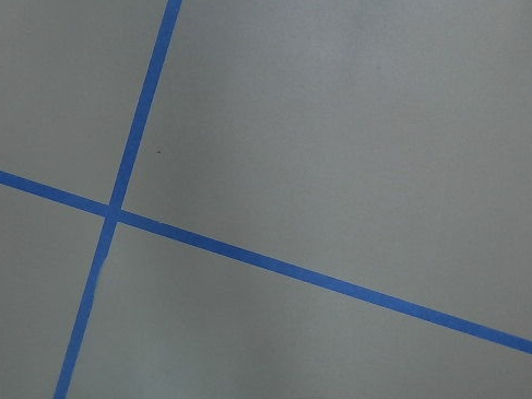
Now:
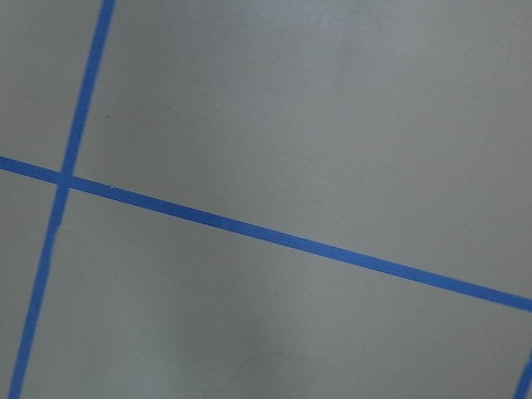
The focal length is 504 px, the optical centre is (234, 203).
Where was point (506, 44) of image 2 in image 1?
out of view
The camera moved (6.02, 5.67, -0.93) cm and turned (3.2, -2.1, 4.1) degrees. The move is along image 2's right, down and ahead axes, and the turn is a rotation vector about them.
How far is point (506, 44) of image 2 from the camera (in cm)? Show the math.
Match in image 1: out of view, so can't triangulate
Depth by eye ≈ 38.5 cm
